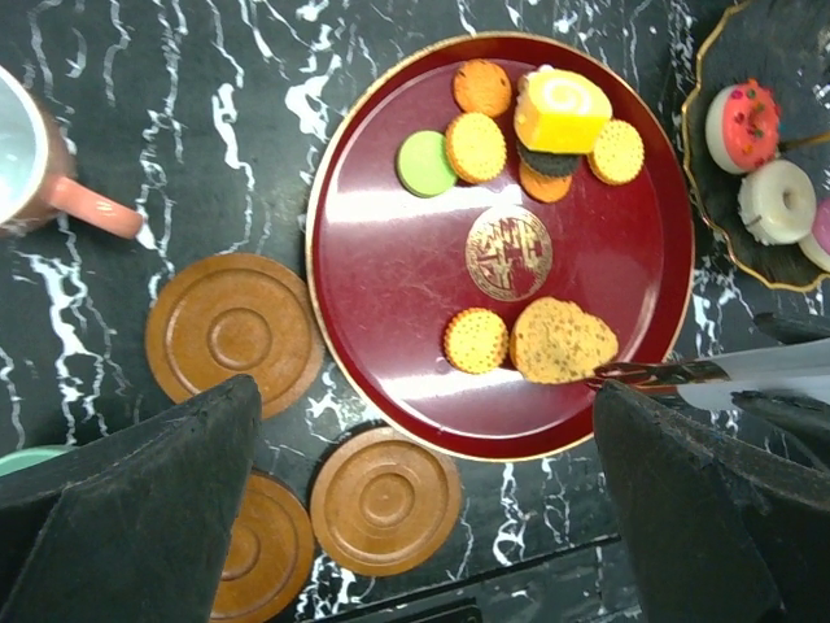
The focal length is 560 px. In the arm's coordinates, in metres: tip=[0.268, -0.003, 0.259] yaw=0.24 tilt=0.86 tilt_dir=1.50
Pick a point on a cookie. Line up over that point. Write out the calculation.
Cookie: at (479, 85)
Going straight down, the gripper lands at: (309, 320)
Offset right in the picture ≈ 0.118 m
Offset up in the picture ≈ 0.164 m
Picture right, in the arm's axes = (cos(yaw), sin(yaw)) = (cos(0.24), sin(0.24)) = (0.971, 0.238)
Picture up, in the arm's axes = (-sin(yaw), cos(yaw)) = (-0.238, 0.971)
Move = offset right × picture right + offset up × picture up = 0.118 × (0.971, 0.238) + 0.164 × (-0.238, 0.971) = (0.076, 0.187) m
New position = tip + move = (0.268, -0.003) + (0.076, 0.187) = (0.344, 0.184) m
Distance to move = √(0.076² + 0.187²) = 0.202 m
Lined up already (within 0.02 m)? 0.202 ≥ 0.02, so no
